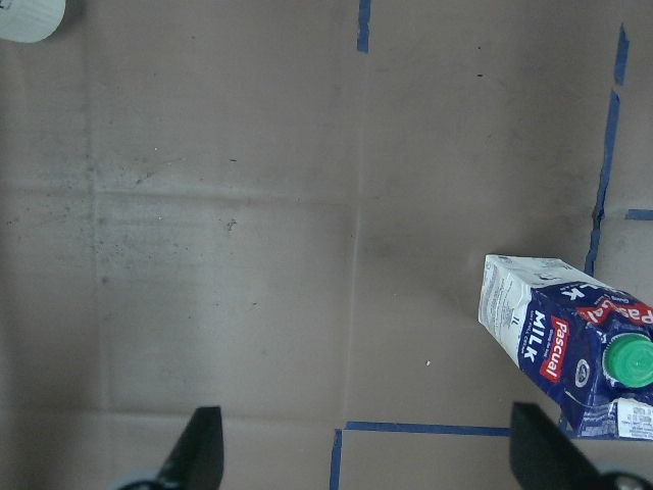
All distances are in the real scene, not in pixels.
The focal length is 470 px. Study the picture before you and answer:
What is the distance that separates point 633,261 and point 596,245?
0.042 m

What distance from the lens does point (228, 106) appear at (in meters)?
0.433

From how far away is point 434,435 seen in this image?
501mm

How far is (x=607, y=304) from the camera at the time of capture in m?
0.304

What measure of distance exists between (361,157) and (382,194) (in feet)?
0.130

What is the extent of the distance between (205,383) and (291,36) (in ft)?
1.140

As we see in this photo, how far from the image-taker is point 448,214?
0.454 m

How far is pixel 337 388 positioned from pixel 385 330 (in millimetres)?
80

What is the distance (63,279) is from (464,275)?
1.293 ft

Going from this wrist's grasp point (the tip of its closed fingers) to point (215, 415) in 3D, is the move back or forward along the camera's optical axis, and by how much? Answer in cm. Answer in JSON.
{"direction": "back", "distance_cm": 2.2}

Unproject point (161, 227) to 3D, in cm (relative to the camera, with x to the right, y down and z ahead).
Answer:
(-15.9, -1.9, 45.5)

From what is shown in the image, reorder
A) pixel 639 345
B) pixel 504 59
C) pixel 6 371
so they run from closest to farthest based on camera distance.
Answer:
pixel 639 345 → pixel 504 59 → pixel 6 371

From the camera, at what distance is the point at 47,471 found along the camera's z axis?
20.00 inches

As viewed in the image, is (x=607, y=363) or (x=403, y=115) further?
(x=403, y=115)

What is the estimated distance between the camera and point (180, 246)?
0.459 metres

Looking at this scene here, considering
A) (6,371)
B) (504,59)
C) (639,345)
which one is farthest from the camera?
(6,371)

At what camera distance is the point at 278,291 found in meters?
0.469

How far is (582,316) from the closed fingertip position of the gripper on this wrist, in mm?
208

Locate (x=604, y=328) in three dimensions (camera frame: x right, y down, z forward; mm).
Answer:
(170, 50, 289)

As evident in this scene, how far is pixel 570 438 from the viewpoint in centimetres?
50.3

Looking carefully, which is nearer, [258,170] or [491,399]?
[258,170]

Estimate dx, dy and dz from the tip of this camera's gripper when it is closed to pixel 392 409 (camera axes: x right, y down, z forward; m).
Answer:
(0.055, 0.113, 0.334)

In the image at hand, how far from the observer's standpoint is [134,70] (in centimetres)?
42.6

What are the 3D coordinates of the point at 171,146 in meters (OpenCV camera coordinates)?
(-0.145, -0.093, 0.439)

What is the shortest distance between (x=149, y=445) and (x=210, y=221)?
253mm

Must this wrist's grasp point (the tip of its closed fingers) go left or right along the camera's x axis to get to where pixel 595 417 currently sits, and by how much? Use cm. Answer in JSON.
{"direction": "right", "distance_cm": 15.1}

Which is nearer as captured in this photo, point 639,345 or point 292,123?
point 639,345
